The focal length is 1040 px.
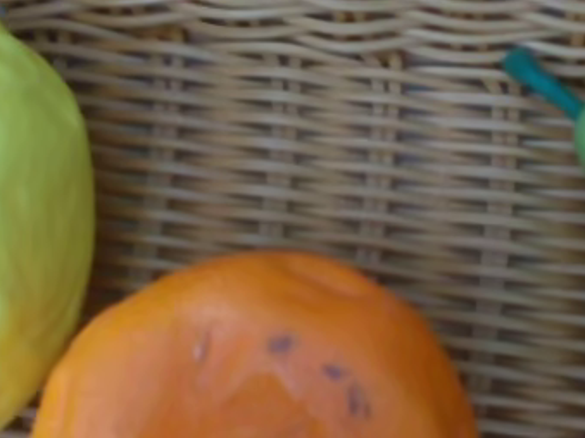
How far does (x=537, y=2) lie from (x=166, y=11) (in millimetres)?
77

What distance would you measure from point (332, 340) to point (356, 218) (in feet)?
0.198

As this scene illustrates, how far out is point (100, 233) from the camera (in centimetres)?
22.0

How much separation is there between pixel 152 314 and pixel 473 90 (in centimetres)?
9.1

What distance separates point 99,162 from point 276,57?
44 mm

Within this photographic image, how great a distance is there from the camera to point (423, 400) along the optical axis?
15.8cm

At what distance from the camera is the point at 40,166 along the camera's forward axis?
0.183 metres

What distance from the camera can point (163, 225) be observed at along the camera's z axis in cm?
21.9

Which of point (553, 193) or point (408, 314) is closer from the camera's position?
point (408, 314)

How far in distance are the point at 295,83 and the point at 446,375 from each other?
78 mm

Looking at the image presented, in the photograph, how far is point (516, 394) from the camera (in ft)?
0.672

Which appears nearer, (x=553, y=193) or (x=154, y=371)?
(x=154, y=371)

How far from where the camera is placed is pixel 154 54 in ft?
0.740

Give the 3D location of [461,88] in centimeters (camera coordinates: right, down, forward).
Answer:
(3.6, -2.7, 21.7)

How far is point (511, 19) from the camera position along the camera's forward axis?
20.6cm

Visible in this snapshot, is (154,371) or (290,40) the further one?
(290,40)

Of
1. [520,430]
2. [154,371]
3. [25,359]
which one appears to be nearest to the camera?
[154,371]

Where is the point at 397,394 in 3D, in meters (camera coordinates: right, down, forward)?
(0.016, 0.026, 0.156)

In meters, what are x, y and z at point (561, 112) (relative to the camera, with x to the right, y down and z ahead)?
(0.056, -0.022, 0.213)

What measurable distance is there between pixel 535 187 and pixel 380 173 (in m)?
0.032

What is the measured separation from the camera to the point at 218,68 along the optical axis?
224 millimetres

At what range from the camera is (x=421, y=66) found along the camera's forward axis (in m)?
0.219

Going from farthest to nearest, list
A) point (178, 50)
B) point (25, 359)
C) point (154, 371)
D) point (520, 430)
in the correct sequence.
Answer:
point (178, 50) > point (520, 430) > point (25, 359) > point (154, 371)
